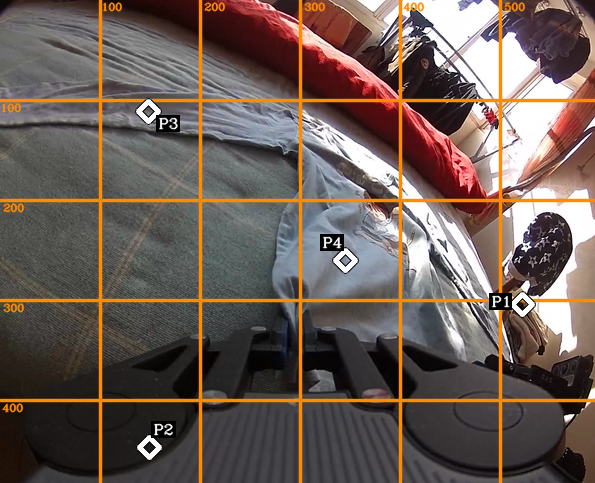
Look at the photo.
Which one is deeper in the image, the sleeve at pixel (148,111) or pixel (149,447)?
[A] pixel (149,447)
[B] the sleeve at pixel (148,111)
B

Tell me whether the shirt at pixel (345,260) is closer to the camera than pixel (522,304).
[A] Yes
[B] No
A

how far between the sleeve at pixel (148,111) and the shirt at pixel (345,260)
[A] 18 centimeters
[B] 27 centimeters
B

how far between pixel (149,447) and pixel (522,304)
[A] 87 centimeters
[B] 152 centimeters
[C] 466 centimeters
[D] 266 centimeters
B

